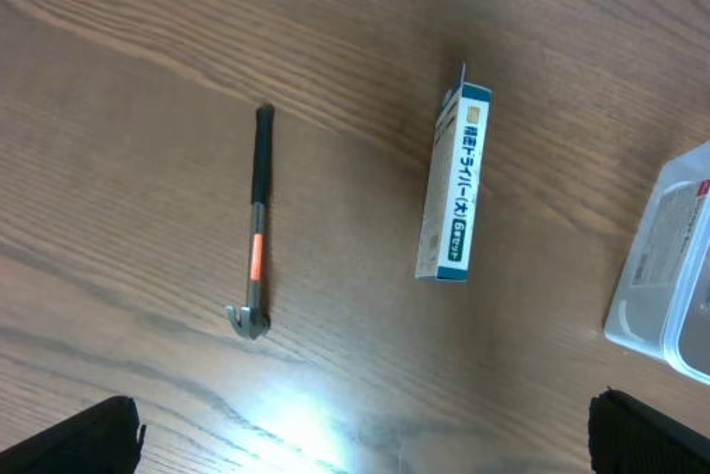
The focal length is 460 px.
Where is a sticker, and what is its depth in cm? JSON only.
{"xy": [668, 239], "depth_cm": 33.4}
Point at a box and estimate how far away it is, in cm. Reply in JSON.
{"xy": [461, 131], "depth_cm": 30.6}
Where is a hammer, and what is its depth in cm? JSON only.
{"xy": [248, 320], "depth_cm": 32.3}
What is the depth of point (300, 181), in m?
0.378
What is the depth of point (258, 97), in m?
0.383
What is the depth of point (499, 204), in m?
0.382
